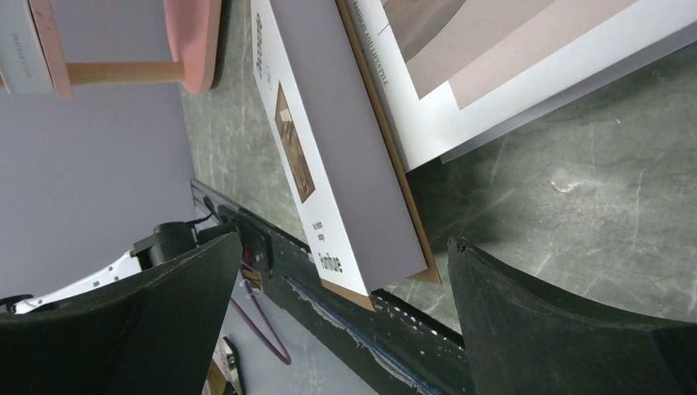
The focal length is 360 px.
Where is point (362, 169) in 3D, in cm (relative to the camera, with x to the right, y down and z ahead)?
(0.4, -1.4, 19.7)

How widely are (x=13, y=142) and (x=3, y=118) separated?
0.042m

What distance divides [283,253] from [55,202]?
509 millimetres

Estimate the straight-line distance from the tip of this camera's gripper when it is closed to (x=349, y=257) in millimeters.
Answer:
50

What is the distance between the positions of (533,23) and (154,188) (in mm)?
803

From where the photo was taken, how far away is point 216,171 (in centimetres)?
64.7

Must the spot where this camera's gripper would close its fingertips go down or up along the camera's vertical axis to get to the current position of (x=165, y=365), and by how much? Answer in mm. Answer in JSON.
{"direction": "down", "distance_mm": 25}

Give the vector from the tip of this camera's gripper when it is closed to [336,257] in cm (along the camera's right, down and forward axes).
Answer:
(-0.6, 2.1, 7.9)

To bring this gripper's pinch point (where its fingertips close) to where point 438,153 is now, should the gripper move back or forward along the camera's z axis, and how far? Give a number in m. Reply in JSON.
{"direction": "forward", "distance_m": 0.036}

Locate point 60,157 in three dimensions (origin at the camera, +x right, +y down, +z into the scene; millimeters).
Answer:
(-547, -71, 655)

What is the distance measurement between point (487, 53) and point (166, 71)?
0.545m

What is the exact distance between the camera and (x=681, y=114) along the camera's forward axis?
14.2 centimetres

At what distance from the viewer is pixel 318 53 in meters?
0.201

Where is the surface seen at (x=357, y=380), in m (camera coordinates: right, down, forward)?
(0.003, 0.206, 0.396)

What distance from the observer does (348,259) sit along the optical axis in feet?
0.647

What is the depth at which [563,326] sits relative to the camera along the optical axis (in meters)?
0.064

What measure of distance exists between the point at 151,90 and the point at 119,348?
773mm

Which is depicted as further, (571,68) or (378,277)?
(378,277)

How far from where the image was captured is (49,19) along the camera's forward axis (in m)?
0.358

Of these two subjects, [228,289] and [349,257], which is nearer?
[228,289]

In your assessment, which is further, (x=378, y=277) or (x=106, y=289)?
(x=378, y=277)

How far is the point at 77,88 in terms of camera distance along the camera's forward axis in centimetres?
64.5

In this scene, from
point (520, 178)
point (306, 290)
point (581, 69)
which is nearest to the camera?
point (581, 69)

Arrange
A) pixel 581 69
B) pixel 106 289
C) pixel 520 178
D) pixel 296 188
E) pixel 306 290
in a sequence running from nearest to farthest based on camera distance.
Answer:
pixel 106 289
pixel 581 69
pixel 520 178
pixel 296 188
pixel 306 290

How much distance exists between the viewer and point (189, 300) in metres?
0.104

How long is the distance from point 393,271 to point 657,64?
14.7cm

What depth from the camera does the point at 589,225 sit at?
0.178 meters
